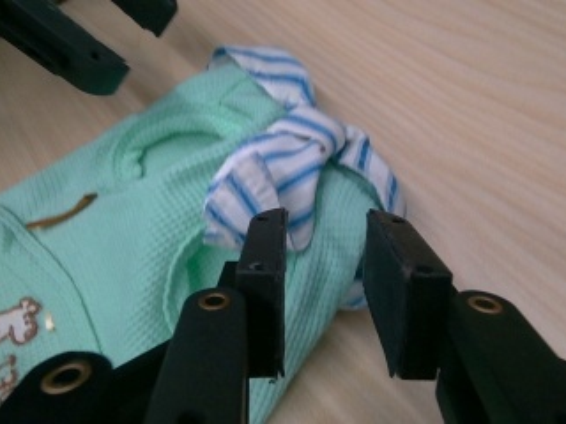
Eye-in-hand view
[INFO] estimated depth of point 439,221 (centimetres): 16
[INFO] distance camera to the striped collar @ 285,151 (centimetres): 13
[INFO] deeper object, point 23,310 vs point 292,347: point 23,310
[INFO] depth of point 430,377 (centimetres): 7
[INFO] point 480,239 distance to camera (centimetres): 16
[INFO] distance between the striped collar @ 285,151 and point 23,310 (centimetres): 14
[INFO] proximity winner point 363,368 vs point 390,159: point 363,368
